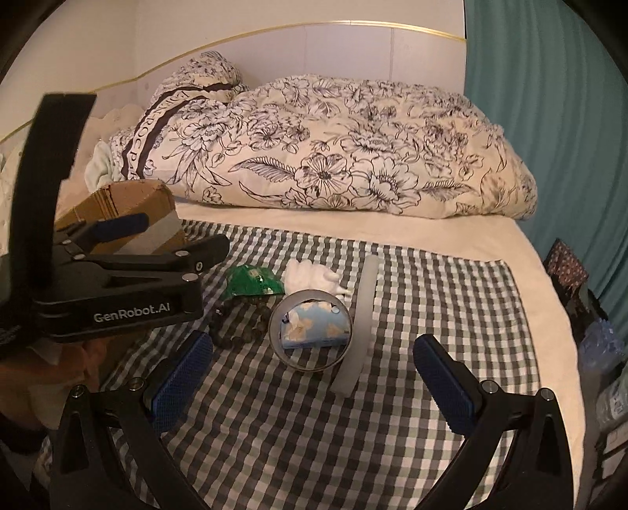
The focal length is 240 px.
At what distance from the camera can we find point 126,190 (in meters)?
0.297

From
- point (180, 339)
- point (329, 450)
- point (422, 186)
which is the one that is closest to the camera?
point (329, 450)

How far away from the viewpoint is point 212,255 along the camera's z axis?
0.137 m

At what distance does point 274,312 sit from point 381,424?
0.159 metres

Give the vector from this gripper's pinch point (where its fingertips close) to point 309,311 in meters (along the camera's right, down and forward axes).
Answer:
(-0.006, 0.016, 0.132)

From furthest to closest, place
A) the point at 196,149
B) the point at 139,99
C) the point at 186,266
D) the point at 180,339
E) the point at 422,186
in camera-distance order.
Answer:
the point at 139,99, the point at 196,149, the point at 422,186, the point at 180,339, the point at 186,266

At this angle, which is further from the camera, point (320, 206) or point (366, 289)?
point (320, 206)

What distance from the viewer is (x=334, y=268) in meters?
0.341

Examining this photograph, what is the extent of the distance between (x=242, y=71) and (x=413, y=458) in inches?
58.44

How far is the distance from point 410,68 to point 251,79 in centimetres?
78.0

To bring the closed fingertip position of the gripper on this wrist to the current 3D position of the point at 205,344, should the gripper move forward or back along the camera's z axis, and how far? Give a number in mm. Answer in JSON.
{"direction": "back", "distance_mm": 33}

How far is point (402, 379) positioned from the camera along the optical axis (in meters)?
0.214

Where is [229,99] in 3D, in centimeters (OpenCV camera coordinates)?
(-30.5, -59.4, 69.4)

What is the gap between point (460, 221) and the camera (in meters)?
0.426

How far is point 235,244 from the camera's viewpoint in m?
0.397

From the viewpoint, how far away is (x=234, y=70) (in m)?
0.743

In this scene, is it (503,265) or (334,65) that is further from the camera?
(334,65)

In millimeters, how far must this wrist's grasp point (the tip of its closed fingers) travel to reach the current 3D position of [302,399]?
124

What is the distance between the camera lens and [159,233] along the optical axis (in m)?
0.259

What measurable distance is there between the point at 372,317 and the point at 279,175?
0.307 m

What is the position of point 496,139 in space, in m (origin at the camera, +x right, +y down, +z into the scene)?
(0.453, -0.308, 0.413)

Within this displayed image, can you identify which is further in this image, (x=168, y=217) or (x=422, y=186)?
(x=422, y=186)

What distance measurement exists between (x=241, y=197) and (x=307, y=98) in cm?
34.1

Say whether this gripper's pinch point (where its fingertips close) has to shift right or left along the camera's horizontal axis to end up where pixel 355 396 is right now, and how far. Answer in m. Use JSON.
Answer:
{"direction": "right", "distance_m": 0.039}

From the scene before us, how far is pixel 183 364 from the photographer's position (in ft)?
0.248

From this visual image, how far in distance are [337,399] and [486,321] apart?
0.211 meters

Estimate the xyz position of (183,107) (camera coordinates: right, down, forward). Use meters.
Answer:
(-0.347, -0.419, 0.479)
